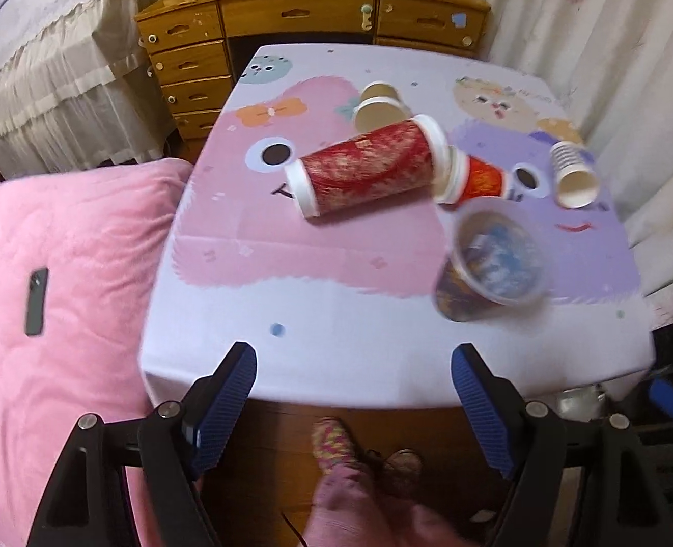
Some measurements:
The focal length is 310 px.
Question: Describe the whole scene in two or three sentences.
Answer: A table covered with a white cloth printed with pink and purple cartoon characters holds several cups and a clear plastic container. A pink bedspread with a dark phone on it is to the left, and a wooden desk with drawers stands behind the table. Two black gripper fingers with blue pads reach in from the bottom, and a person's legs and shoes are visible below the table edge.

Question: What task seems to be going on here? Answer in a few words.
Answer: Possibly picking up or sorting cups

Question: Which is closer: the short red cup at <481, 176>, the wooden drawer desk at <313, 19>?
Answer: the short red cup

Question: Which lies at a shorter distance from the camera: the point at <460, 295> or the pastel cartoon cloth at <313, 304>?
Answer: the point at <460, 295>

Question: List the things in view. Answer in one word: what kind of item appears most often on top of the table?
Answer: Cups

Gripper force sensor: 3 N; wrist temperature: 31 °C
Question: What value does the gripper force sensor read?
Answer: 3 N

